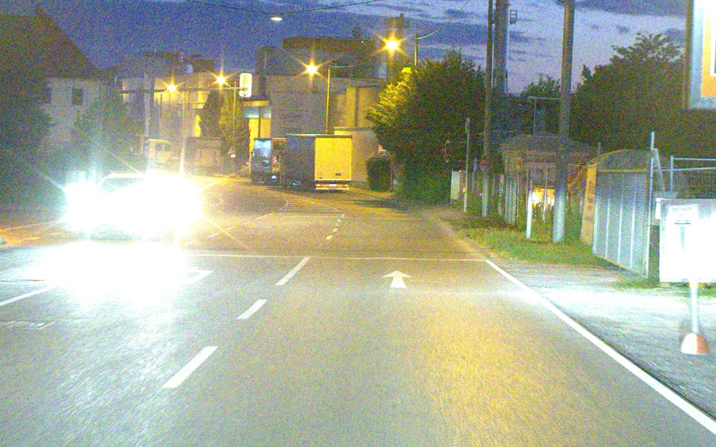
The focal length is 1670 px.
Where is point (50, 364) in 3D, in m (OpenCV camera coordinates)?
(-2.53, 1.15, 13.74)

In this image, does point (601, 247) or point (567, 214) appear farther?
point (567, 214)

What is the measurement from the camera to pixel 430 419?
10.8 m

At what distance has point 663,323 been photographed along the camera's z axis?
19.6 metres

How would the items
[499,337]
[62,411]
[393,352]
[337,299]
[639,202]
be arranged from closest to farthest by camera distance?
[62,411]
[393,352]
[499,337]
[337,299]
[639,202]

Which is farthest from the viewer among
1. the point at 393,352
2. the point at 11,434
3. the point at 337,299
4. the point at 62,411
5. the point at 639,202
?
the point at 639,202

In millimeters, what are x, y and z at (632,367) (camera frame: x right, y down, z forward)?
(2345, 1222, 14254)

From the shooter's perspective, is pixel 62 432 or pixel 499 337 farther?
pixel 499 337

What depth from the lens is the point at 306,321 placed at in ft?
59.8

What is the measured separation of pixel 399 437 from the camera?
996cm

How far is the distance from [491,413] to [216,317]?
7666mm

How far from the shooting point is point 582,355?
15130 millimetres

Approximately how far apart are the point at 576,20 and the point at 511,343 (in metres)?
21.5

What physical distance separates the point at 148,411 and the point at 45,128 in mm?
64877

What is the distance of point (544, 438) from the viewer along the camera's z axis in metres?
10.2

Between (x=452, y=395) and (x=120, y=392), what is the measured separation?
7.83 ft

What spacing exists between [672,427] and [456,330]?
22.2ft

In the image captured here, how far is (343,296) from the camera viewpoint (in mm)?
22426

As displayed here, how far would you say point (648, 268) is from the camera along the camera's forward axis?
27.6 m

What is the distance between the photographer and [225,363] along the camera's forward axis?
13.8 m

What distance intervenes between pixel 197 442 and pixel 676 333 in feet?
31.5

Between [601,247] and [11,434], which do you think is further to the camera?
[601,247]

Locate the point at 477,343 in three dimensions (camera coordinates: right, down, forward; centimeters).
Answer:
(116, 116, 1620)
